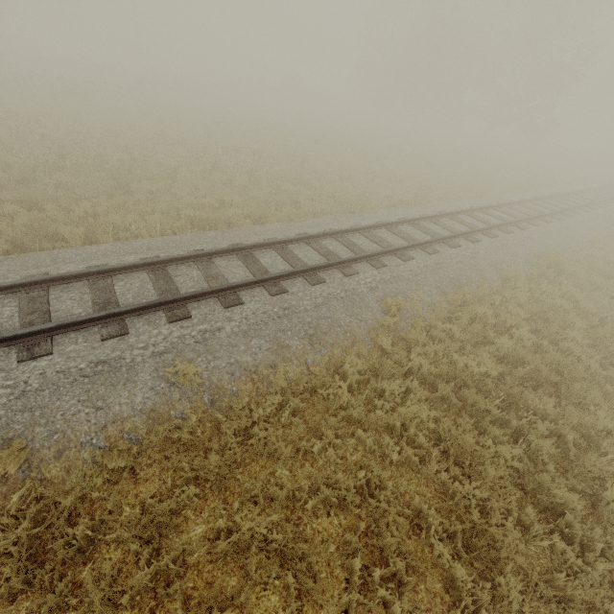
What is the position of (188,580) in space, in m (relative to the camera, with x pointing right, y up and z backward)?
(-1.36, -3.14, -3.52)

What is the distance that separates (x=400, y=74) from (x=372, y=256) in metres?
34.1

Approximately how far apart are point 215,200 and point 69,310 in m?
7.05

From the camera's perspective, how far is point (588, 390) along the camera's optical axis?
20.7 feet

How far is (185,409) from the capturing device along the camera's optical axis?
4.78 meters

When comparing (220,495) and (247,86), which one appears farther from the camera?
(247,86)

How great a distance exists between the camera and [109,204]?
33.0ft

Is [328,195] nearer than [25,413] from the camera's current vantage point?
No

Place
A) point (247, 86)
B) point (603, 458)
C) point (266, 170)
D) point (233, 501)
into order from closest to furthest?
point (233, 501) < point (603, 458) < point (266, 170) < point (247, 86)

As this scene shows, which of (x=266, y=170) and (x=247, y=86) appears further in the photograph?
(x=247, y=86)

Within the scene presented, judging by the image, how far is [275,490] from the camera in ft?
13.6

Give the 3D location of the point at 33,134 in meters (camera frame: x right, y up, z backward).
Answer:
(-13.72, 8.63, -15.38)

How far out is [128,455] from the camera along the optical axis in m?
4.27

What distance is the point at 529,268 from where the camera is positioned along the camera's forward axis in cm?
1070

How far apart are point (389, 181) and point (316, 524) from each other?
17308 millimetres

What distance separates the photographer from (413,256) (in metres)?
9.23

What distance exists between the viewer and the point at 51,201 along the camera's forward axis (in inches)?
385

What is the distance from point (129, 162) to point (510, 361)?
16.6 m

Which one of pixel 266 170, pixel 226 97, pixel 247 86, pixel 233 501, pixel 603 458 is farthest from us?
pixel 247 86

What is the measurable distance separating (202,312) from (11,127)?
17.0 metres
